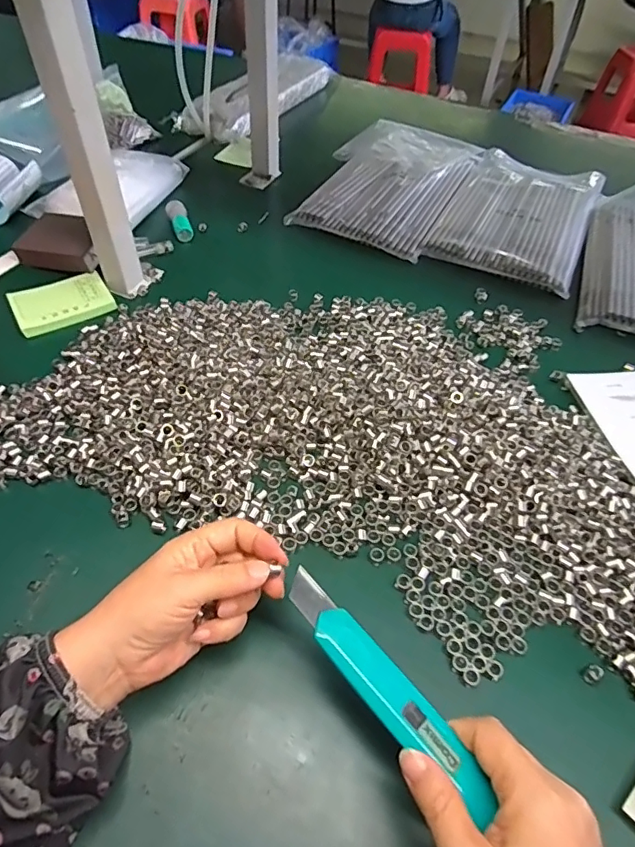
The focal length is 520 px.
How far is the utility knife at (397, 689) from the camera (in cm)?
27.5
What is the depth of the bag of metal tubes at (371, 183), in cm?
75.3
